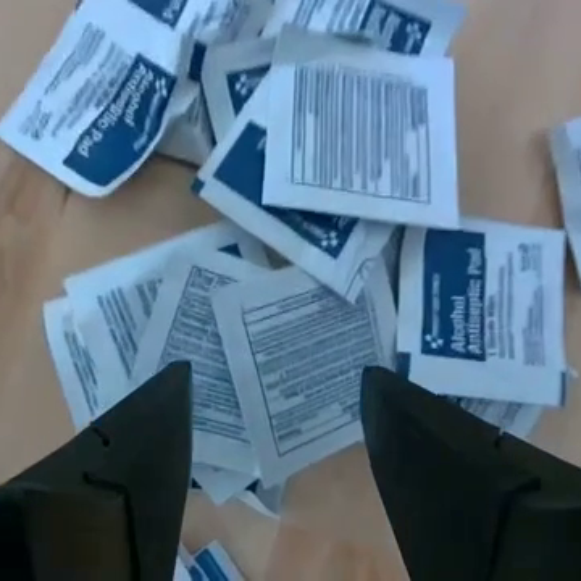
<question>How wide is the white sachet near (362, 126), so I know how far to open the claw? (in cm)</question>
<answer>5.1 cm</answer>
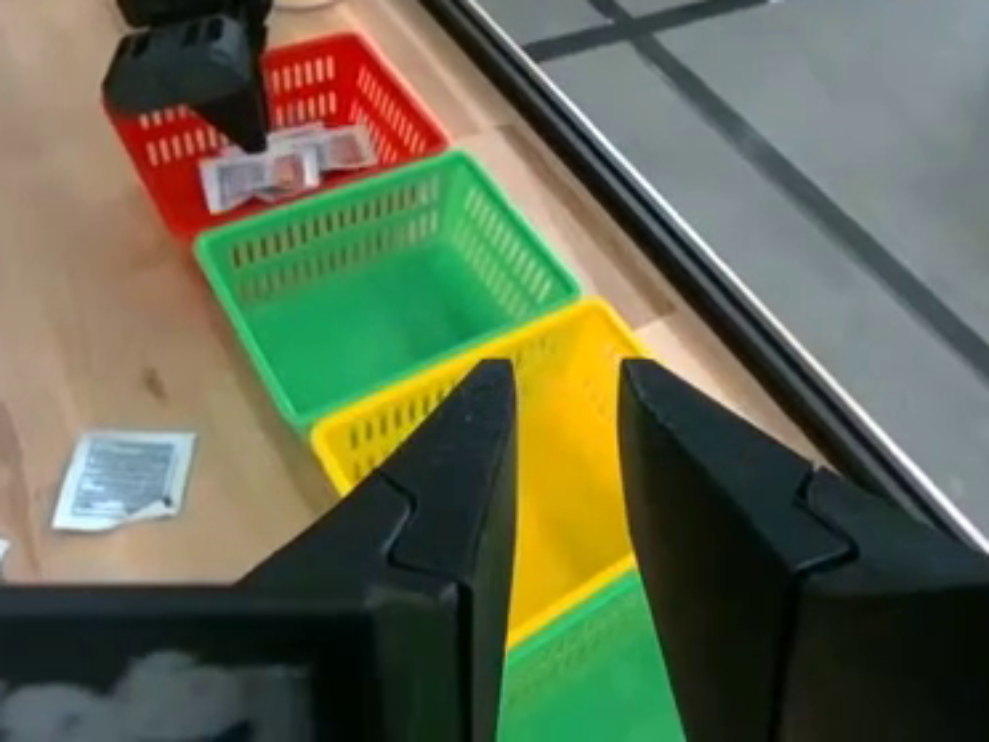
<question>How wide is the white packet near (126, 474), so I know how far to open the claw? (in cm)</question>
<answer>5.0 cm</answer>
